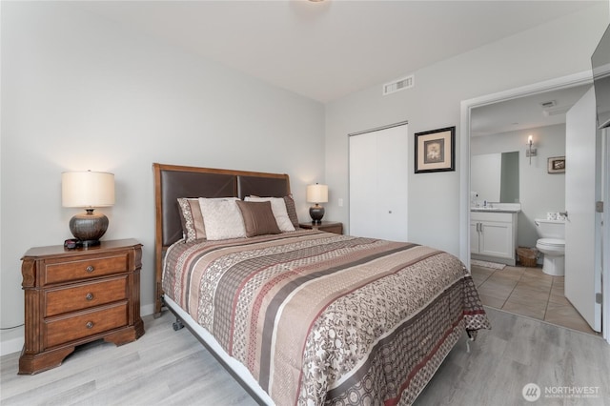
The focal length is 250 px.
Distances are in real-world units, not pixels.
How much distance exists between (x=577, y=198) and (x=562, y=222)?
1.92 meters

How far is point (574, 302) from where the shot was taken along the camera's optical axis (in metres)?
2.58

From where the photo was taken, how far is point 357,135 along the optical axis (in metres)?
3.99

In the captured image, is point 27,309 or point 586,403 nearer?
point 586,403

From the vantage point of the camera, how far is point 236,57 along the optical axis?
9.61ft

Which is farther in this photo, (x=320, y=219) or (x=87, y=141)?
(x=320, y=219)

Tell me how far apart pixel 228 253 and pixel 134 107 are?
73.5 inches

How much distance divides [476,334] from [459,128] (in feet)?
7.00

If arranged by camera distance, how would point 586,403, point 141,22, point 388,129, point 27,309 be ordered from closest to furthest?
point 586,403, point 27,309, point 141,22, point 388,129

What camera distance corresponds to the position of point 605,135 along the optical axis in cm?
206

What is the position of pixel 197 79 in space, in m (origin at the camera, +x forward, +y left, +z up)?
(2.89, 1.23, 1.42)

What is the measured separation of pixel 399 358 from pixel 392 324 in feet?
0.60

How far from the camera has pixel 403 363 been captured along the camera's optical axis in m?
1.14

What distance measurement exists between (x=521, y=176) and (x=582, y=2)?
337 centimetres

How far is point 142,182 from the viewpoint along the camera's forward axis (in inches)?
99.7

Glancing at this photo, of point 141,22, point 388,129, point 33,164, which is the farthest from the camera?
point 388,129

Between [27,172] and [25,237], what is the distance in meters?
0.52

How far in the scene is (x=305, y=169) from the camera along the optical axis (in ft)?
13.4

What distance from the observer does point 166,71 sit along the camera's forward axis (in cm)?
268

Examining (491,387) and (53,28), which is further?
(53,28)

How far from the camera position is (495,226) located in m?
4.44

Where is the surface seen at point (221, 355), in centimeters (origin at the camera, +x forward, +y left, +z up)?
(154, 51, -93)

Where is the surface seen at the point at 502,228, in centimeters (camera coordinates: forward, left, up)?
(435, -341, -44)
